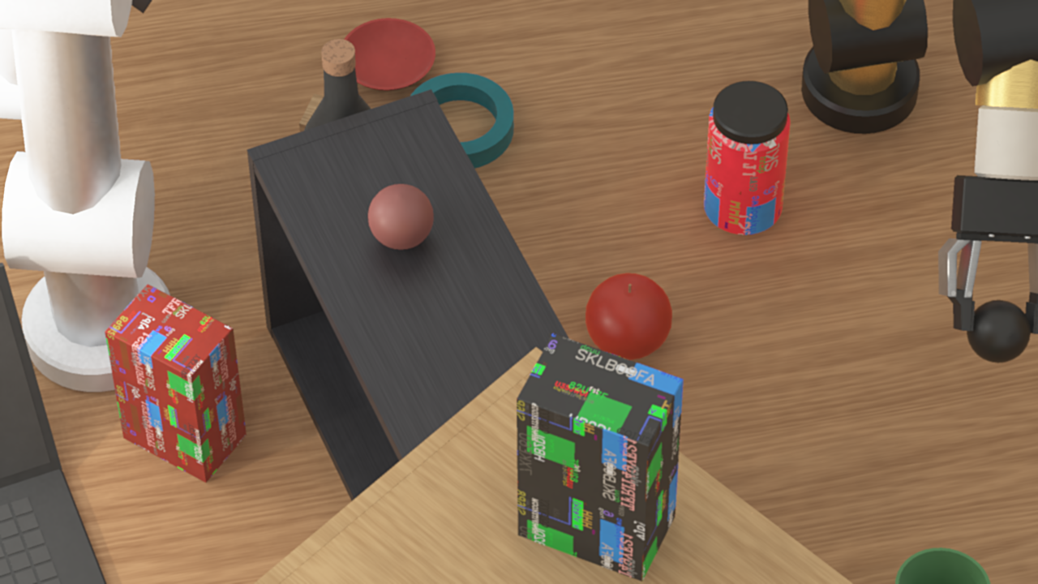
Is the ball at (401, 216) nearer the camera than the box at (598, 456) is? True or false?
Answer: False
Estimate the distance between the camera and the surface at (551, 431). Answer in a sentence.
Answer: By my estimate, the surface at (551, 431) is 7.2 feet from the camera.
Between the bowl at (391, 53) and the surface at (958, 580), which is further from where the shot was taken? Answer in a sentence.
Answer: Of the surface at (958, 580) and the bowl at (391, 53), the camera is farther from the bowl at (391, 53).
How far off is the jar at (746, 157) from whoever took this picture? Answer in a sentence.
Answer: Along the camera's viewing axis, the jar at (746, 157) is 10.0 feet out.
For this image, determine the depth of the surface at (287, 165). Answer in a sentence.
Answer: The camera sees the surface at (287, 165) at a depth of 9.4 feet.
